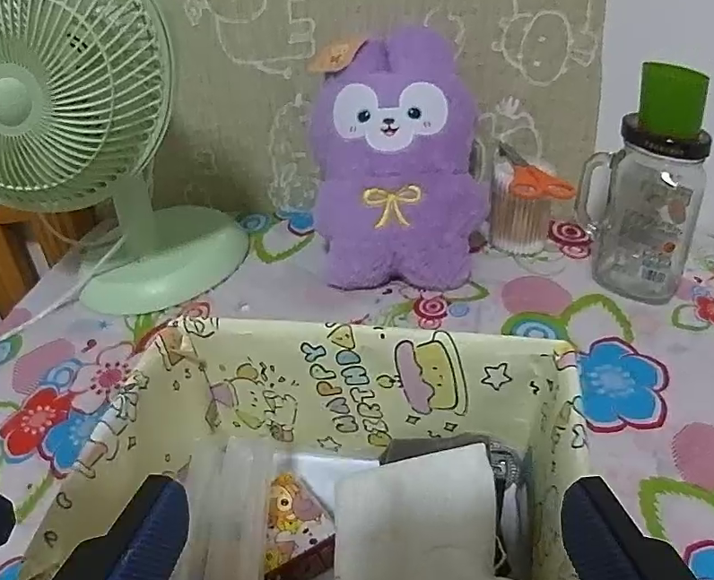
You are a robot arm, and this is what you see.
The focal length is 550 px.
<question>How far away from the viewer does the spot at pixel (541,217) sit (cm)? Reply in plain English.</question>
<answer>The depth is 45.8 cm.</answer>
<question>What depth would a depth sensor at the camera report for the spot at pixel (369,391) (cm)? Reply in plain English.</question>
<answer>Roughly 26.2 cm from the viewpoint.</answer>
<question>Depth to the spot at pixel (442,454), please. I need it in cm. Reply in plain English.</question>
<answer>Approximately 21.5 cm.</answer>
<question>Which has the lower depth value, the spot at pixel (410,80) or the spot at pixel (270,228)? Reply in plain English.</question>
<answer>I'd say the spot at pixel (410,80).</answer>
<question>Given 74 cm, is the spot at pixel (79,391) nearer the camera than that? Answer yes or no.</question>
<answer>yes</answer>
